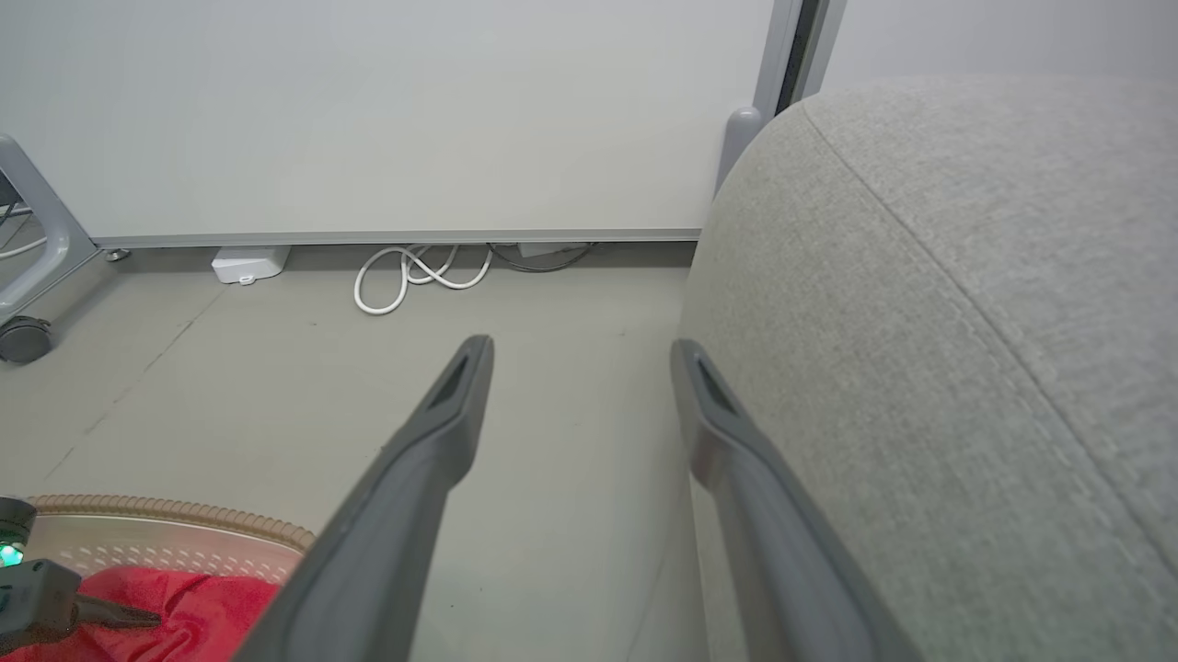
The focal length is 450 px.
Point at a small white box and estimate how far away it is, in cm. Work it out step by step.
Position in the image: (246, 266)
Opposite edges: (211, 265), (283, 265)
Apparent size = 283 - 211 = 72 px
Actual size ~ 10.3 cm
Depth = focal length * actual size / apparent size = 450 * 10.3 / 72 = 64.4 cm
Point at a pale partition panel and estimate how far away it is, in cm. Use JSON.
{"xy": [368, 120], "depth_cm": 53.2}
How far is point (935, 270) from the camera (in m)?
0.135
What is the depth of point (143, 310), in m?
0.640
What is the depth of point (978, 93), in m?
0.201
